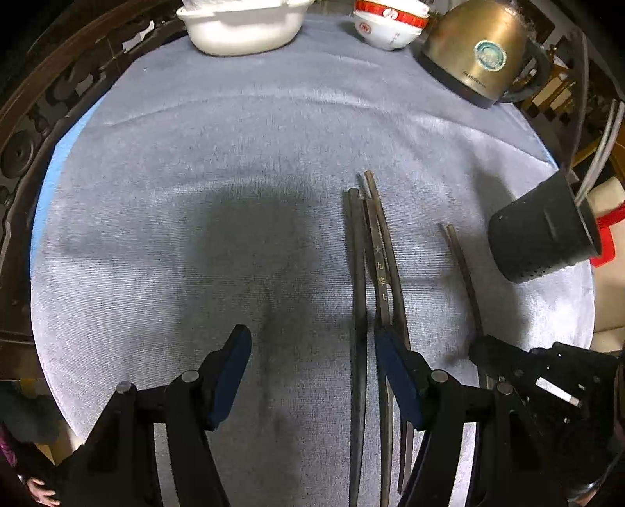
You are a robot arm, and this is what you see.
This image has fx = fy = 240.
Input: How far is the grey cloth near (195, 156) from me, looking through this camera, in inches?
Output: 6.2 in from the camera.
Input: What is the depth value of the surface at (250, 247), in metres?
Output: Close to 0.145 m.
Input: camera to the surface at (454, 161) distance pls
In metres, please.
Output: 0.193 m from the camera.
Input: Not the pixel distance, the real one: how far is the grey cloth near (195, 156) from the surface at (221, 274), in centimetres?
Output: Around 9.9 cm.
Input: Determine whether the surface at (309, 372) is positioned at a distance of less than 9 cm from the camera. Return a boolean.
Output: false
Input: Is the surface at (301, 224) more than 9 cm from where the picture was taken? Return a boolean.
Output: true
